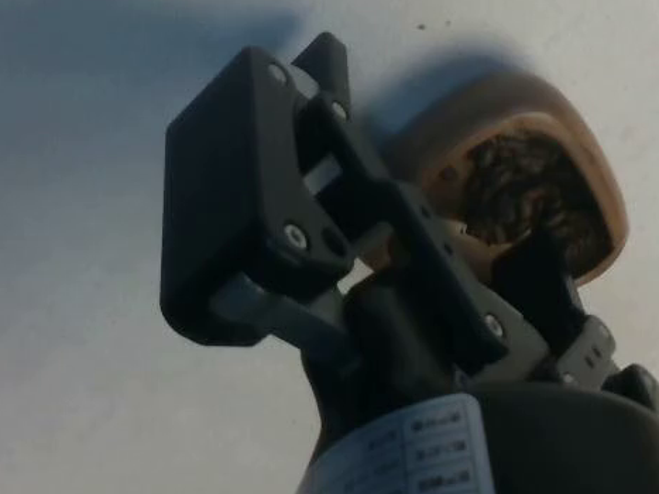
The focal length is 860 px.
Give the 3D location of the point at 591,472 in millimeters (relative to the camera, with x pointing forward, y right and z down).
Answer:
(118, 36, 31)

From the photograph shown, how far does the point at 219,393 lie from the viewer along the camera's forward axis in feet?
1.120

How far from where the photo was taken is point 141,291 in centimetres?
29.6

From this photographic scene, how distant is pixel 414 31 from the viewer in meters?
0.243

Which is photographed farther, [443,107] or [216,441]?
[216,441]

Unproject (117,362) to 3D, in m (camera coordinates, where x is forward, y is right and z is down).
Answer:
(0.319, -0.079, 0.043)

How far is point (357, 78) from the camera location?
0.250m

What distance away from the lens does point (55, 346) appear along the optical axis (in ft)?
1.012

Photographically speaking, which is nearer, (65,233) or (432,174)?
(432,174)

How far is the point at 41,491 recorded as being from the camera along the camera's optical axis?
1.212 ft

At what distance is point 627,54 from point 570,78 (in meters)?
0.017

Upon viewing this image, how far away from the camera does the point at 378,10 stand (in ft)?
0.777

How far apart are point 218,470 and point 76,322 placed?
0.113m

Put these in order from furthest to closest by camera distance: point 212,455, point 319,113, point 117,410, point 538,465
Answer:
point 212,455 > point 117,410 > point 319,113 > point 538,465

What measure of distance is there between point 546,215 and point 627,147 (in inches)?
1.34

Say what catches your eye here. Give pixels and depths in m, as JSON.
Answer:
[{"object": "cup", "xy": [521, 181], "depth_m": 0.273}]

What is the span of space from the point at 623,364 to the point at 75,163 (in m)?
0.241

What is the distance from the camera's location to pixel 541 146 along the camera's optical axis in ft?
0.855
